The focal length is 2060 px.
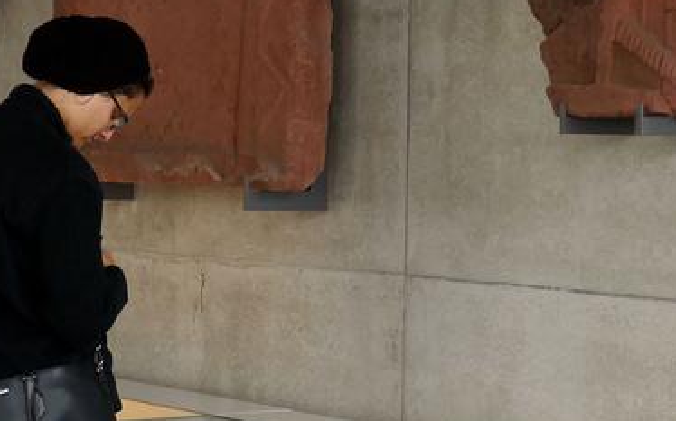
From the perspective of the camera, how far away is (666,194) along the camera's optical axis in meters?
4.45

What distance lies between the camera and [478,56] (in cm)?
496

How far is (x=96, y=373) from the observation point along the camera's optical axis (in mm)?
3979

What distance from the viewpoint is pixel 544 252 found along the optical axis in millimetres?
4777

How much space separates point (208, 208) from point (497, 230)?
125 centimetres

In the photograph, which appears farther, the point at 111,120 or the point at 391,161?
the point at 391,161

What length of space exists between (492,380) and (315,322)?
0.71m

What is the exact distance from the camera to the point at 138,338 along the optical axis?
20.3 ft

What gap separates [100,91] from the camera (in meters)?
3.93

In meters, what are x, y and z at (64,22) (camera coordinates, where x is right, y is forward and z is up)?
(-0.52, 3.93, 0.36)

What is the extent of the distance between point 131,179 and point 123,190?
14.3 inches

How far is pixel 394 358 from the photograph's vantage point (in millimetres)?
5202

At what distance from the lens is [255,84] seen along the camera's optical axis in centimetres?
529

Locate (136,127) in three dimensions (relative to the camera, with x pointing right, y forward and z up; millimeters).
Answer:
(-563, 5750, 232)

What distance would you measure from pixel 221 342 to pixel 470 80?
126cm

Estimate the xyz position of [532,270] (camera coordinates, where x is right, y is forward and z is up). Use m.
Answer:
(0.45, 4.81, -0.14)

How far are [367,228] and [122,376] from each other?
1.27 m

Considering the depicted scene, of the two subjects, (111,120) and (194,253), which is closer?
(111,120)

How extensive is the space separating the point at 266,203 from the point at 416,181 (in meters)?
0.42

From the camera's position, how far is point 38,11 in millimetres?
6592
